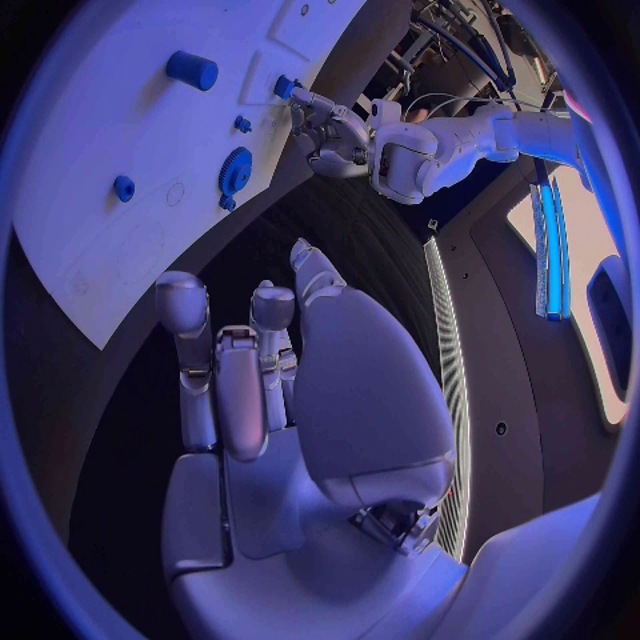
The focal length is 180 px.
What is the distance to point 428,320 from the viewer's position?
5.737 feet

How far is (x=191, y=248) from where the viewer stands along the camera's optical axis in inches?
9.52

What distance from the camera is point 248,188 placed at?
0.285m

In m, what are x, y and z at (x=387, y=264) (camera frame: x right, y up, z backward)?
(0.626, 0.378, -1.452)

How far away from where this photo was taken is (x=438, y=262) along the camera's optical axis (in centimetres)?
239.4

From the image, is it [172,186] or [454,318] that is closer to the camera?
[172,186]

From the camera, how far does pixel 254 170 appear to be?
0.847 feet

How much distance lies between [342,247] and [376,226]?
2.501 ft

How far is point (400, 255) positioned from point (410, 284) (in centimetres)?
29.2

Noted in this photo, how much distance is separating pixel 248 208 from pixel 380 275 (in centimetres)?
114.4

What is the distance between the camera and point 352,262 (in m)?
1.108

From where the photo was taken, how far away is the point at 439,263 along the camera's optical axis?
7.745 feet

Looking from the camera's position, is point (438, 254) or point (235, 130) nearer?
point (235, 130)

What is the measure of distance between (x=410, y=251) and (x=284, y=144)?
7.288ft

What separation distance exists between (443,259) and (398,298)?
173.4cm

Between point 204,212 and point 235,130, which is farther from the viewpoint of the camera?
point 204,212

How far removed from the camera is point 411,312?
1479 mm

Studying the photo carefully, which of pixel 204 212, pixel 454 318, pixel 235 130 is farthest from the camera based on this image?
pixel 454 318

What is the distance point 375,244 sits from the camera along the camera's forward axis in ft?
4.655

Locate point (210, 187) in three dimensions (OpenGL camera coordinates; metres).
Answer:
(-0.136, 0.137, -0.186)

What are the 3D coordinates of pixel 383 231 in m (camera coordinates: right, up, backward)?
(0.697, 0.718, -1.669)

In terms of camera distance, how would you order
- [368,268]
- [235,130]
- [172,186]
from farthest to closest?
1. [368,268]
2. [235,130]
3. [172,186]

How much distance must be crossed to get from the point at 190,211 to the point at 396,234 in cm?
221.9
